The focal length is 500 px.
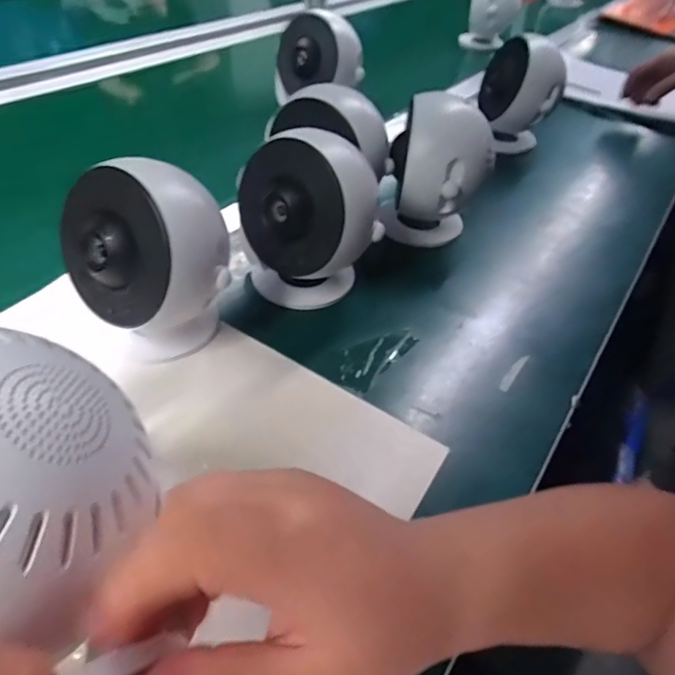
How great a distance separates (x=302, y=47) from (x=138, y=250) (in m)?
0.46

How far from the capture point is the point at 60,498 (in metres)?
0.14

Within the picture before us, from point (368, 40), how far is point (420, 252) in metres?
0.88

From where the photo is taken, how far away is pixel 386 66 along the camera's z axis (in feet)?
3.87

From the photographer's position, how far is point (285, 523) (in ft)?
0.47

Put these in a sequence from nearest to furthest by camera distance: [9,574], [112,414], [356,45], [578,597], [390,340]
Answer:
1. [9,574]
2. [112,414]
3. [578,597]
4. [390,340]
5. [356,45]

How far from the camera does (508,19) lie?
0.96 metres

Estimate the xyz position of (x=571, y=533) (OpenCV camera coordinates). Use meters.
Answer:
(0.118, 0.099, 0.253)

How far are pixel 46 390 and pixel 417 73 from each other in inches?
46.48

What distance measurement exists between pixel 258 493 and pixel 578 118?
32.40 inches

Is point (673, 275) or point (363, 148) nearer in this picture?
point (363, 148)

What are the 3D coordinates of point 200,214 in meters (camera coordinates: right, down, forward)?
(-0.091, -0.081, 0.333)

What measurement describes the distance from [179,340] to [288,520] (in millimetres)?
269

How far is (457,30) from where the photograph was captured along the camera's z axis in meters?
1.01

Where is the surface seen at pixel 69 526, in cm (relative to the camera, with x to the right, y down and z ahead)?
(-7.3, 5.1, 13.6)

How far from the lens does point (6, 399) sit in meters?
0.14

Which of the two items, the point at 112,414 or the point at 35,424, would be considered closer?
the point at 35,424

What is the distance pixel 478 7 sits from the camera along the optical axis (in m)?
0.96

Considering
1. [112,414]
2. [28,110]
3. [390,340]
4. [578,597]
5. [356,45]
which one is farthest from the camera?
[28,110]

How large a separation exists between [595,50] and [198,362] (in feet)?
5.45

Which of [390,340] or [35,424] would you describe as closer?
[35,424]

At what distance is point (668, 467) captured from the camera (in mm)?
1413

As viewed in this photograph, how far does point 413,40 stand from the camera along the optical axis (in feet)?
3.60
